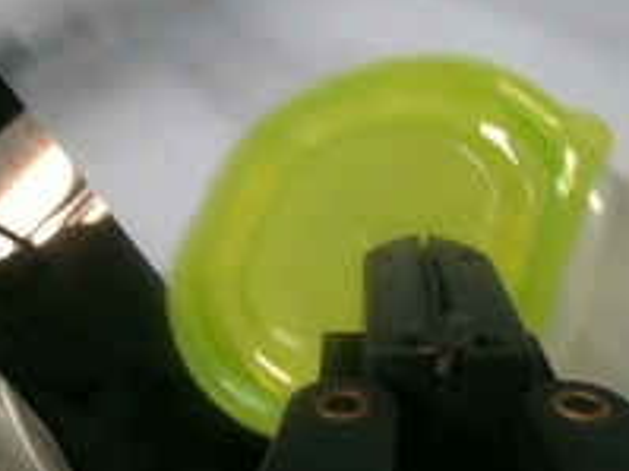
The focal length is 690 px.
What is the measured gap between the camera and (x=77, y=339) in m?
0.373

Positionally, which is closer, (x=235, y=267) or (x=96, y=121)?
(x=235, y=267)

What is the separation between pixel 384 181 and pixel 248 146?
4.3 centimetres

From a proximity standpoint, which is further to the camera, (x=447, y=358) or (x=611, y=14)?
(x=611, y=14)

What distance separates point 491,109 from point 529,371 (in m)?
0.103

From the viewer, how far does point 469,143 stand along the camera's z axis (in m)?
0.170

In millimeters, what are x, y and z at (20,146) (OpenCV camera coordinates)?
(-612, -183, 1474)

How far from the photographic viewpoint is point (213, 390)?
16.4cm

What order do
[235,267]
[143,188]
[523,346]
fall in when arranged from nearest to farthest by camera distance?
1. [523,346]
2. [235,267]
3. [143,188]

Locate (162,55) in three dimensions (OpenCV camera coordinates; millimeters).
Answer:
(-79, -94, 369)

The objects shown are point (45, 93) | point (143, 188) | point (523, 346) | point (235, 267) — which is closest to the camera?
point (523, 346)

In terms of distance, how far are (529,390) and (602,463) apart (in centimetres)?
1.5

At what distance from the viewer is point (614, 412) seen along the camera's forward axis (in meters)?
0.070

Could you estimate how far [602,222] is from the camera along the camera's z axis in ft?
0.667

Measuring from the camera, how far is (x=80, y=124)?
372mm

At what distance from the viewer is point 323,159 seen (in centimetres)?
18.9

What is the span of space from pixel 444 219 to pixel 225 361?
0.208 feet

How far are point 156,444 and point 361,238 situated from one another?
18.3 centimetres

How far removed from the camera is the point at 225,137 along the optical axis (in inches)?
12.13

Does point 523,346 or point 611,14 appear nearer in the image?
point 523,346

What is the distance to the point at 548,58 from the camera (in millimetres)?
245

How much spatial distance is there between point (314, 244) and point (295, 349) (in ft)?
0.092

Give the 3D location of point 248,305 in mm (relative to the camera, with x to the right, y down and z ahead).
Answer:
(-17, 18, 178)
